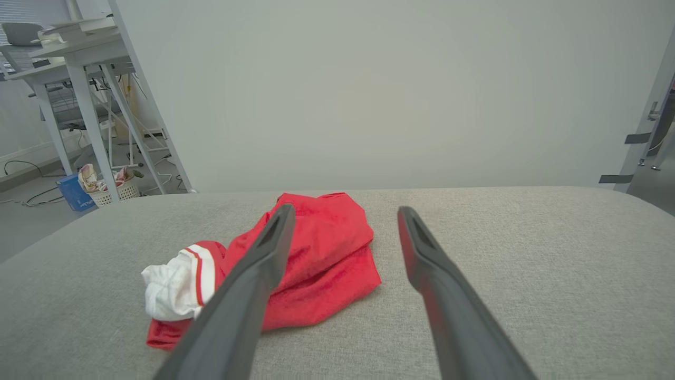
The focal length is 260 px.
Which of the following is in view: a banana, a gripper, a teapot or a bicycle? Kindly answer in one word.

Gripper

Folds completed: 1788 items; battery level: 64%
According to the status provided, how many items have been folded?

A total of 1788 items have been folded.

The point near (316, 264) is how far from the camera?

9.3 in

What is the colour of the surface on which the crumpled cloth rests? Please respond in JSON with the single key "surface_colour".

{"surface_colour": "grey"}

distance camera the spot at (539, 285)

9.5 in

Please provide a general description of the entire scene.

A crumpled red cloth item with a white section lies on a grey surface, between and behind the two dark fingers of a gripper. A plain pale panel stands behind the surface. To the left, the background shows white tables, a blue container and a pale basket on the floor.

